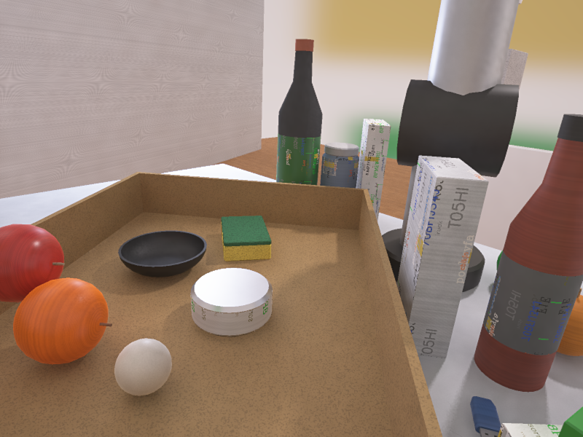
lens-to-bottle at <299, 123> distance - 62.5 cm
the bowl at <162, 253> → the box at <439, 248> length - 36.4 cm
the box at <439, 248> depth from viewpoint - 32.9 cm
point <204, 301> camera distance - 37.0 cm
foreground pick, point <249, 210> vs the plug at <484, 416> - the plug at <484, 416>
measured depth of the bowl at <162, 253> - 52.6 cm
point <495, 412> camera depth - 30.0 cm
